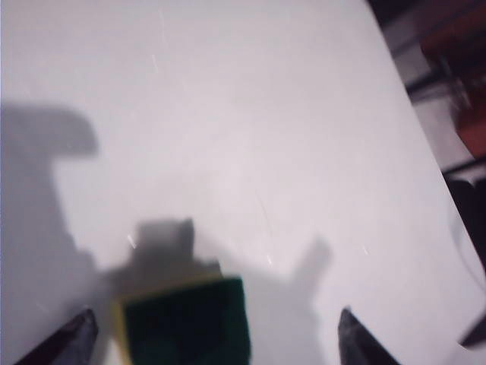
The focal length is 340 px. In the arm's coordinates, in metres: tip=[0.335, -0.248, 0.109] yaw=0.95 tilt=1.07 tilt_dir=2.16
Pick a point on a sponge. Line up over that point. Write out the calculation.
Sponge: pixel (186, 327)
Spot straight below the gripper: (127, 333)
Gap right in the picture ≈ 0.028 m
Gap up in the picture ≈ 0.003 m
Picture right, in the arm's axes = (cos(yaw), sin(yaw)) = (cos(0.95), sin(0.95)) = (0.582, 0.813)
Picture up, in the arm's axes = (-sin(yaw), cos(yaw)) = (-0.813, 0.582)
Move = gap right × picture right + gap up × picture up = 0.028 × (0.582, 0.813) + 0.003 × (-0.813, 0.582) = (0.014, 0.025) m
Goal = tip + move = (0.335, -0.248) + (0.014, 0.025) = (0.349, -0.223) m
Distance to move = √(0.014² + 0.025²) = 0.029 m
Already lined up (within 0.02 m)? 0.029 ≥ 0.02, so no
